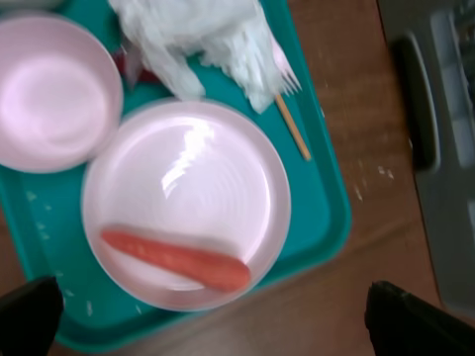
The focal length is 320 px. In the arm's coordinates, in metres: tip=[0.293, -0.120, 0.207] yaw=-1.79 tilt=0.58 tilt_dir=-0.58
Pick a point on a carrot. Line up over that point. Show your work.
Carrot: at (217, 270)
Where the gripper would land: (162, 232)
Error right in the image: about 0.045 m
Error up in the image: about -0.031 m
Image right, in the arm's axes = (cos(yaw), sin(yaw)) = (cos(-1.79), sin(-1.79)) = (-0.217, -0.976)
Image up, in the arm's axes = (-sin(yaw), cos(yaw)) = (0.976, -0.217)
Move = error right * image right + error up * image up = 0.045 * (-0.217, -0.976) + (-0.031) * (0.976, -0.217) = (-0.040, -0.037) m
Target = tip + move = (0.293, -0.120) + (-0.040, -0.037) = (0.253, -0.157) m
Length of the move = sqrt((-0.040)^2 + (-0.037)^2) = 0.054 m
Lined up before the move (within 0.02 m)? 0.054 >= 0.02, so no
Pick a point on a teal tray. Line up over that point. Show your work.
Teal tray: at (39, 197)
Where the gripper would land: (162, 232)
Error right in the image: about -0.108 m
Error up in the image: about 0.030 m
Image right, in the arm's axes = (cos(yaw), sin(yaw)) = (cos(-1.79), sin(-1.79)) = (-0.217, -0.976)
Image up, in the arm's axes = (-sin(yaw), cos(yaw)) = (0.976, -0.217)
Move = error right * image right + error up * image up = -0.108 * (-0.217, -0.976) + 0.030 * (0.976, -0.217) = (0.053, 0.099) m
Target = tip + move = (0.293, -0.120) + (0.053, 0.099) = (0.346, -0.021) m
Length of the move = sqrt(0.053^2 + 0.099^2) = 0.112 m
Lined up before the move (within 0.02 m)? 0.112 >= 0.02, so no
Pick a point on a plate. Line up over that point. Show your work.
Plate: at (186, 182)
Where the gripper would land: (162, 232)
Error right in the image: about 0.020 m
Error up in the image: about 0.047 m
Image right, in the arm's axes = (cos(yaw), sin(yaw)) = (cos(-1.79), sin(-1.79)) = (-0.217, -0.976)
Image up, in the arm's axes = (-sin(yaw), cos(yaw)) = (0.976, -0.217)
Move = error right * image right + error up * image up = 0.020 * (-0.217, -0.976) + 0.047 * (0.976, -0.217) = (0.042, -0.030) m
Target = tip + move = (0.293, -0.120) + (0.042, -0.030) = (0.335, -0.150) m
Length of the move = sqrt(0.042^2 + (-0.030)^2) = 0.052 m
Lined up before the move (within 0.02 m)? 0.052 >= 0.02, so no
